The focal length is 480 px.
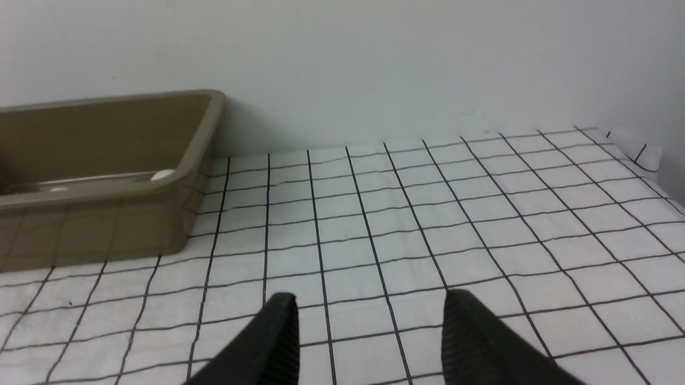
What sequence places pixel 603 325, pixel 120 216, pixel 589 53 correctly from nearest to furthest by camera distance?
pixel 603 325 < pixel 120 216 < pixel 589 53

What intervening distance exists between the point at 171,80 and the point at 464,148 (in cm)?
34.8

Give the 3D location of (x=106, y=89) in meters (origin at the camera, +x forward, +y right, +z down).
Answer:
(0.554, -0.279, -0.128)

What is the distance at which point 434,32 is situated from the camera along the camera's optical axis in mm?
539

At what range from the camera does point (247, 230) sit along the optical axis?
0.47 metres

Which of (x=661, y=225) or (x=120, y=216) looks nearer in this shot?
(x=120, y=216)

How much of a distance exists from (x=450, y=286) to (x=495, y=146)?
0.26m

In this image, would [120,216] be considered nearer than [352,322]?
No

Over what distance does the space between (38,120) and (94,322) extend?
0.29m

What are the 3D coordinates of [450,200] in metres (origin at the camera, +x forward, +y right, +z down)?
(0.484, 0.098, -0.001)

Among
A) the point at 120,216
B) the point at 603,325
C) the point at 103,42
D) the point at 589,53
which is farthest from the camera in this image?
the point at 589,53

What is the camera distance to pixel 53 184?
57.1 cm

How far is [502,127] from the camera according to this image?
608mm

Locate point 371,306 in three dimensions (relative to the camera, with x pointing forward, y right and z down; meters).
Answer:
(0.365, 0.014, 0.079)

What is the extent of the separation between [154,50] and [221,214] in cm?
20.0

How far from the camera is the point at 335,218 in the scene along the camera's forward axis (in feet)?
1.55

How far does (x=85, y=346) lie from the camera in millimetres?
353

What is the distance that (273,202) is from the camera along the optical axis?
0.51 meters

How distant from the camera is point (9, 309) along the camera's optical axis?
0.39 metres

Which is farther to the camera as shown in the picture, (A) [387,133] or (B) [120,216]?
(A) [387,133]

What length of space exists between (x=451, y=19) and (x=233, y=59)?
0.24 metres

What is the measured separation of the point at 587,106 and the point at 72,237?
575 mm

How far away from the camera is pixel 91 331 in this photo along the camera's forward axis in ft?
1.20
